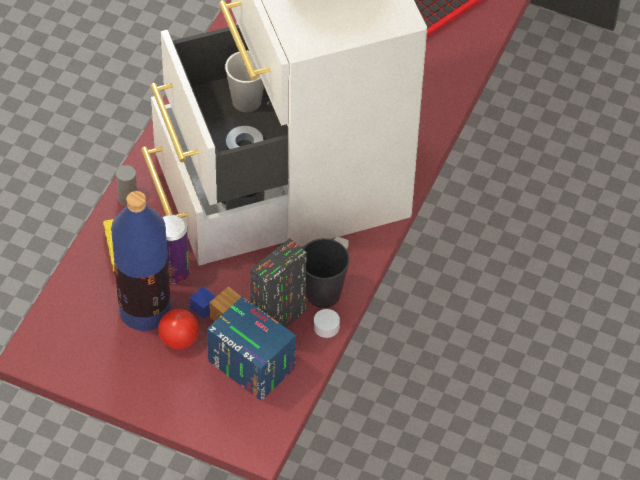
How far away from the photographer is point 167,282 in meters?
3.760

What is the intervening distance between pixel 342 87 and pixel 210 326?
0.449 metres

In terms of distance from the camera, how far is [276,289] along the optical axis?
3.708 meters

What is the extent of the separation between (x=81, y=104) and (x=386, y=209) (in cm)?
148.0

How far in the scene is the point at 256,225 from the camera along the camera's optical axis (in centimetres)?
385.6

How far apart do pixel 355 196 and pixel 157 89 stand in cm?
38.2

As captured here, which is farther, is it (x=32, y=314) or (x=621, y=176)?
(x=621, y=176)

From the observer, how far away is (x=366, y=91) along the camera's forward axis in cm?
364.3

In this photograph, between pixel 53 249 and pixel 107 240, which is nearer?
pixel 107 240

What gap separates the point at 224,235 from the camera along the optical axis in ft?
12.625

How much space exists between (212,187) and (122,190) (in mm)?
270

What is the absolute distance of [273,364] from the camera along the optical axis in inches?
145.44

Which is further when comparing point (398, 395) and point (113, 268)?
point (398, 395)

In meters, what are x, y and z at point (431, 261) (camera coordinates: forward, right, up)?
(4.980, 0.244, -0.047)

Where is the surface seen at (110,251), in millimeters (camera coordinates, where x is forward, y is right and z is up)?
(3883, -358, -20)

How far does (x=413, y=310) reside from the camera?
193.02 inches

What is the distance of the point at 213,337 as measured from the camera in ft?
12.175
